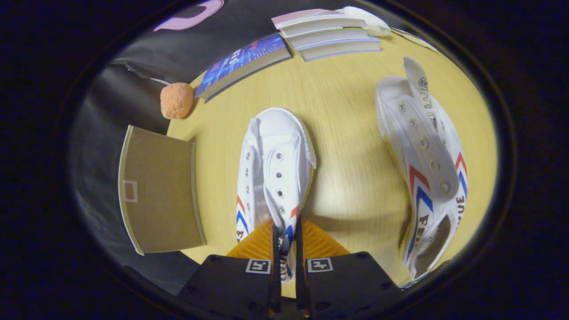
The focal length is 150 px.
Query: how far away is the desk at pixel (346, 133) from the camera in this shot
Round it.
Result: ~6 inches
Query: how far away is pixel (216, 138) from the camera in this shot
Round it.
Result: ~10 inches
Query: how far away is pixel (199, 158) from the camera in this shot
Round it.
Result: ~11 inches
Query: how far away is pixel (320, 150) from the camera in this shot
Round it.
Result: ~7 inches
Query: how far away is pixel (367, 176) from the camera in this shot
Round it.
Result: ~6 inches
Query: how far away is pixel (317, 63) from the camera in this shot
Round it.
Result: ~7 inches
